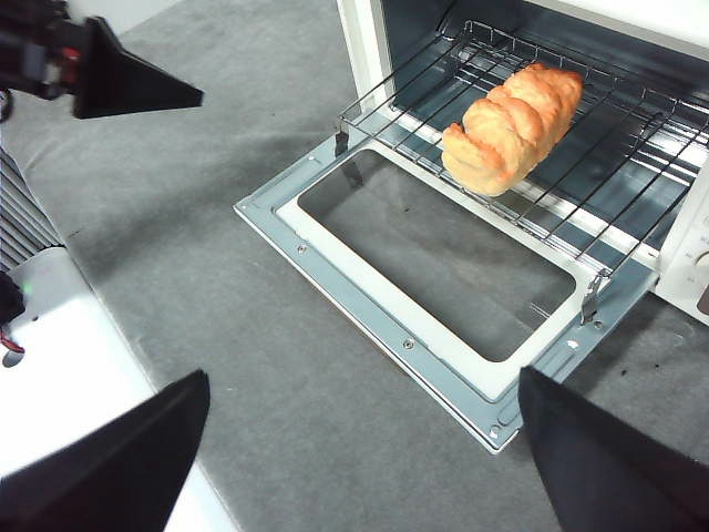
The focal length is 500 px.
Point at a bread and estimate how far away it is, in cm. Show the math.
Location: (511, 130)
Edge pixels: (456, 179), (571, 72)
Apparent span = √((571 − 456)² + (179 − 72)²) = 157 px
True span ≈ 10.7 cm
Depth = focal length × true span / apparent span = 500 × 10.7 / 157 = 34.1 cm
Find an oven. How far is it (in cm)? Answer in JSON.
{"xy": [471, 287], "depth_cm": 40.0}
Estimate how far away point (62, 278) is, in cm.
47.7
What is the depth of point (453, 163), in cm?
33.5
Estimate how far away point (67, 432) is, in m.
0.384
